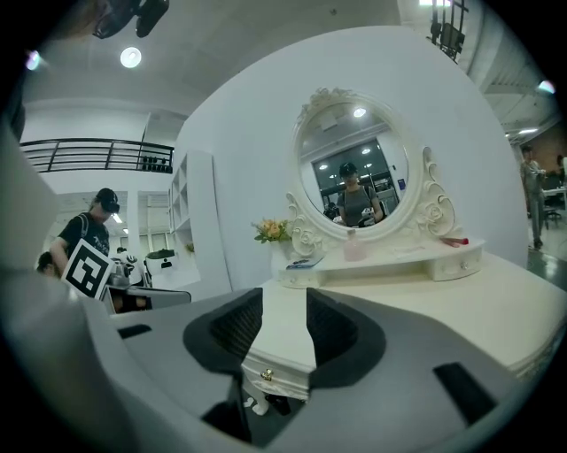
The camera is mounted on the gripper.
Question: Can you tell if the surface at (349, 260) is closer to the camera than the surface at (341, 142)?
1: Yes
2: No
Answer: 1

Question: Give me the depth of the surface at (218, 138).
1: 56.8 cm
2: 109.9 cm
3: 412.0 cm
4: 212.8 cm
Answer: 2

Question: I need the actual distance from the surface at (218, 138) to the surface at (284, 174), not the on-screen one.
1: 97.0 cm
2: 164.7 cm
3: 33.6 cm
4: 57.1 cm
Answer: 1

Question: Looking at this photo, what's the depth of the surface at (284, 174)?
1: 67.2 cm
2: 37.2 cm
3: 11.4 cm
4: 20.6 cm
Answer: 1

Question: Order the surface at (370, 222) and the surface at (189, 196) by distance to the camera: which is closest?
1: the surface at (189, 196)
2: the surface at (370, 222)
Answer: 2

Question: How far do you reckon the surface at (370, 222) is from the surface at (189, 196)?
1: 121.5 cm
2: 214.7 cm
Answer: 1

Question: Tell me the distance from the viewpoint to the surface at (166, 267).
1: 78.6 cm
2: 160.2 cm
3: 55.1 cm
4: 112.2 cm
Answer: 2

